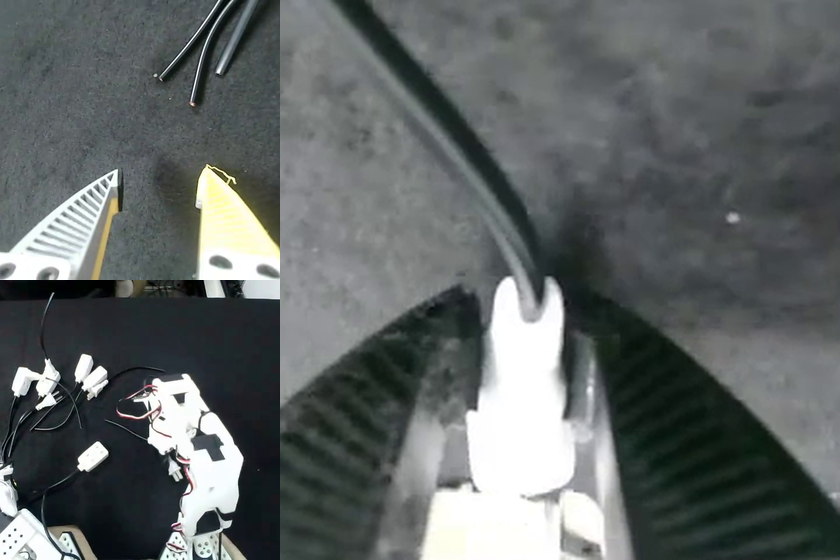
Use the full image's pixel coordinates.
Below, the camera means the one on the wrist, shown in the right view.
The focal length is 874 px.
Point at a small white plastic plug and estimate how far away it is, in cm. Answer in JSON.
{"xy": [522, 398], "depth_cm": 11.8}
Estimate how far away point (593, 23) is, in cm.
7.8
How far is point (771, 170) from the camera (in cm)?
9.0
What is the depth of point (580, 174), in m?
0.098
